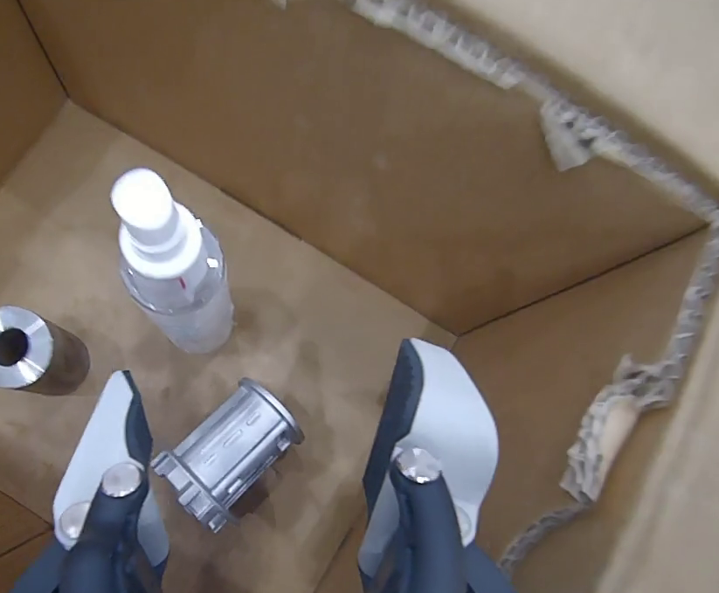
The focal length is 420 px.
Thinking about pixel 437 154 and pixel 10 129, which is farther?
pixel 10 129

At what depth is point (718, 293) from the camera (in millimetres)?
128

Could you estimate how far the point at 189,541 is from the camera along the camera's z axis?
0.210 metres

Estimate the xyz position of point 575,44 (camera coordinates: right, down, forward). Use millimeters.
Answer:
(58, -68, 132)

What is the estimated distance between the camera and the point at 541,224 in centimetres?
17.0

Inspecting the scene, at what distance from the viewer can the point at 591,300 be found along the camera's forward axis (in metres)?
0.172

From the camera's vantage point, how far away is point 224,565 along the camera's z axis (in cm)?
21.2

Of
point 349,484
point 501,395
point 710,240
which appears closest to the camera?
point 710,240

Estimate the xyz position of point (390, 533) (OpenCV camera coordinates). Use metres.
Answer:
(0.006, 0.048, 0.083)

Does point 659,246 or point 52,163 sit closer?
point 659,246

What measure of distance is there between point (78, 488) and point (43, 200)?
0.234m

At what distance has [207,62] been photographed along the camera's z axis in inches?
6.97

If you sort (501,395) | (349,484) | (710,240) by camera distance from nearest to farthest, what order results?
(710,240) < (501,395) < (349,484)

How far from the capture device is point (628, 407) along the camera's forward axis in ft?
0.400

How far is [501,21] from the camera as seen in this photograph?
12.8cm

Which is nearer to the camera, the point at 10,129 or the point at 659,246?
the point at 659,246

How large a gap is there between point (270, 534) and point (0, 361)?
0.166m

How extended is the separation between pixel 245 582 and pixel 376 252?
197 millimetres

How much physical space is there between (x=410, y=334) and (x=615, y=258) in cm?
12.6

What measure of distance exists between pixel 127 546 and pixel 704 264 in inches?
6.40

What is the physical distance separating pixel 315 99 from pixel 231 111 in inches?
2.03

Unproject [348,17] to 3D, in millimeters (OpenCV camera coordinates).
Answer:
(-4, -84, 138)

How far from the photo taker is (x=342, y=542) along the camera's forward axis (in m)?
0.230
